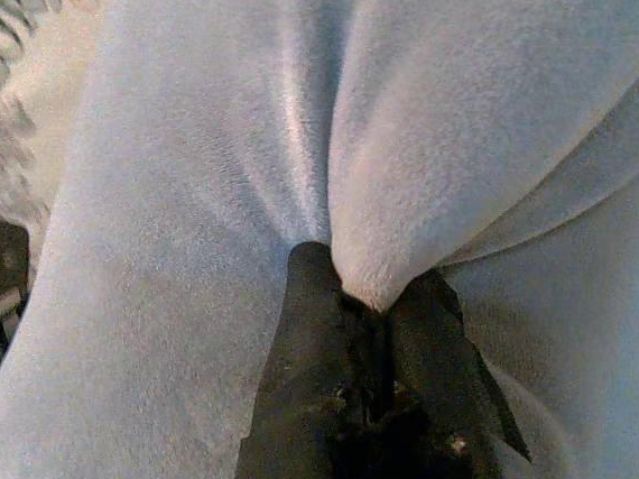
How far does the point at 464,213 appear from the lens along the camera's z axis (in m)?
0.06

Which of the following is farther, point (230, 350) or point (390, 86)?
point (230, 350)

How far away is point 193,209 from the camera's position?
0.10m

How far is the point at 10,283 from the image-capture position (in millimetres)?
216

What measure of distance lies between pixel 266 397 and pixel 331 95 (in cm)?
5.3

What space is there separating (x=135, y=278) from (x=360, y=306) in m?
0.06

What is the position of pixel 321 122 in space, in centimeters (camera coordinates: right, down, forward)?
(0.0, -2.2, 8.4)

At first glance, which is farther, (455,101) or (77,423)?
(77,423)

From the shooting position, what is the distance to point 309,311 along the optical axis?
6.7 centimetres

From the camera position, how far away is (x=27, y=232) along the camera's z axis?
225 millimetres

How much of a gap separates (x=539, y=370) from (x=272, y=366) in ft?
0.21

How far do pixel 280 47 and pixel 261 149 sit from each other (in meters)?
0.02

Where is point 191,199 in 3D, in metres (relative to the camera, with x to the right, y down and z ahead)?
(-0.028, -0.009, 0.101)

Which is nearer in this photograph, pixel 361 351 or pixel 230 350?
pixel 361 351

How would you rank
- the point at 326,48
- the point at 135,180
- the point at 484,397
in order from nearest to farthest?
the point at 484,397
the point at 326,48
the point at 135,180

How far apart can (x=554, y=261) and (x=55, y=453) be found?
0.11 m

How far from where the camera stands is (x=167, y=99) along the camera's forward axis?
0.339 feet

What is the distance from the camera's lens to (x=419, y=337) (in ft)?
0.21

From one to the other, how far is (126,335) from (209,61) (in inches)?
2.41

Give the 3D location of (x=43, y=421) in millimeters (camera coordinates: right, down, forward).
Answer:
(-57, 38, 95)

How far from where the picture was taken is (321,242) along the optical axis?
0.09 meters

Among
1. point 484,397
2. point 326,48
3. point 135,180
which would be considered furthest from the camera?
point 135,180

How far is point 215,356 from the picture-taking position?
0.311 ft
